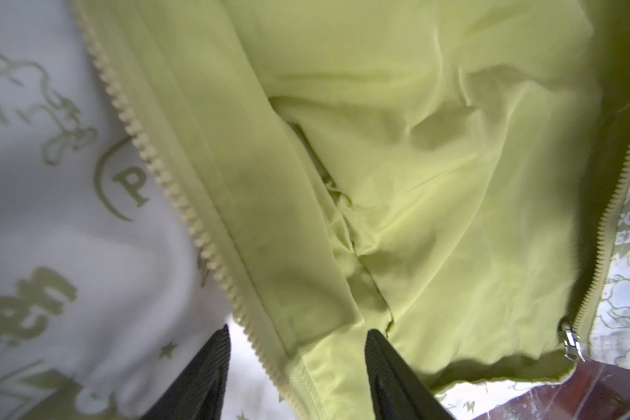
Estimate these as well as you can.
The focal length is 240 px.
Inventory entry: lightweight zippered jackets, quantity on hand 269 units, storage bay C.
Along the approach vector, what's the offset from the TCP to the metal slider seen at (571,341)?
2.7 inches
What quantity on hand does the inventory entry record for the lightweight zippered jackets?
The entry records 269 units on hand.
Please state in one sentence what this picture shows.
The picture shows a close view of a yellow-green zippered garment or similar fabric item lying on a white printed cloth, with two dark gripper fingers at the lower edge.
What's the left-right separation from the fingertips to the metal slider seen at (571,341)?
right: 9.3 inches
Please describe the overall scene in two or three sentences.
A wrinkled yellow-green fabric item with zipper teeth along its edges lies over a white cloth printed with olive-coloured letters, stars and drawings. Two dark, ridged gripper fingers reach in from the bottom of the view. A shiny reddish surface is partly visible in the lower right corner.
